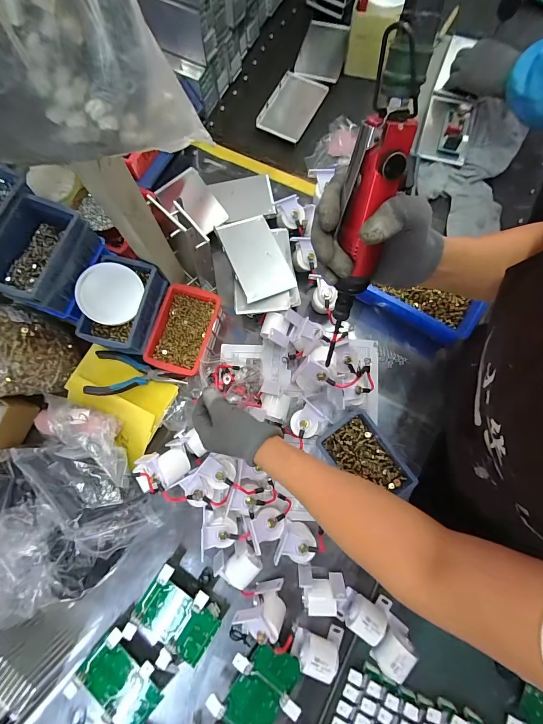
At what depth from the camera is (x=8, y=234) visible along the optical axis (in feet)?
1.548

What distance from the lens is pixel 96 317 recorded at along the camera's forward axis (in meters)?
0.515

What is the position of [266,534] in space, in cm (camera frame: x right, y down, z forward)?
(-0.8, 25.6, 48.4)

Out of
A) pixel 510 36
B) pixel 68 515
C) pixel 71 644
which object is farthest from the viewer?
pixel 510 36

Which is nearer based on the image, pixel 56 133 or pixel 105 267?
pixel 56 133

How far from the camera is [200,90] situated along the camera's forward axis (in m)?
0.657

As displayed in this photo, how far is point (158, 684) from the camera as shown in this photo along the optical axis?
0.491 m

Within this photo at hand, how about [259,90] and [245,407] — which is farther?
[259,90]

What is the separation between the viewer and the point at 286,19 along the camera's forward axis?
78.4cm

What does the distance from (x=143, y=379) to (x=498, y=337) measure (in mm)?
493

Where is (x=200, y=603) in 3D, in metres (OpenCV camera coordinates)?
(-0.106, 0.363, 0.491)

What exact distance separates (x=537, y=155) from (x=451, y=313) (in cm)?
43.2

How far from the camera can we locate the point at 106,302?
1.712ft

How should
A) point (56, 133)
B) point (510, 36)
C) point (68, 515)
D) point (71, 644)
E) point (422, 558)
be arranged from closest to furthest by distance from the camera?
point (56, 133) < point (422, 558) < point (68, 515) < point (71, 644) < point (510, 36)

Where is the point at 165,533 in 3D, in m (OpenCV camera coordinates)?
(-0.178, 0.288, 0.549)

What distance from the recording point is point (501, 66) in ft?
2.081

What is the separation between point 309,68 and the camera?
72.4 cm

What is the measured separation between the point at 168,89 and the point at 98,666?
711 mm

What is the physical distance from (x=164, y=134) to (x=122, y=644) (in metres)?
0.655

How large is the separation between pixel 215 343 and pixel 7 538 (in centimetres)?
41.8

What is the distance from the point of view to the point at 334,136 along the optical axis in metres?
0.683

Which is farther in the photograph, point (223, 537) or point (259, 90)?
point (259, 90)
